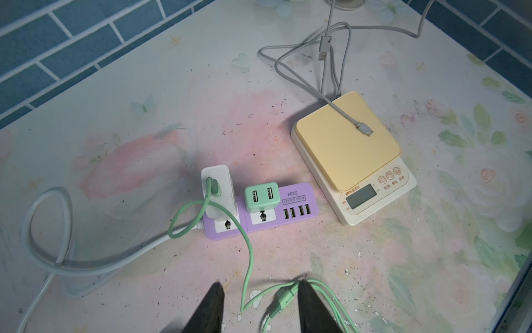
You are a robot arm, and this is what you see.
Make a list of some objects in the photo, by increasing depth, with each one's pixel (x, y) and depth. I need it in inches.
1. green charging cable: [212, 188]; 7.8 in
2. green USB charger: [261, 197]; 8.5 in
3. purple power strip: [298, 203]; 10.3 in
4. yellow digital kitchen scale: [359, 174]; 10.8 in

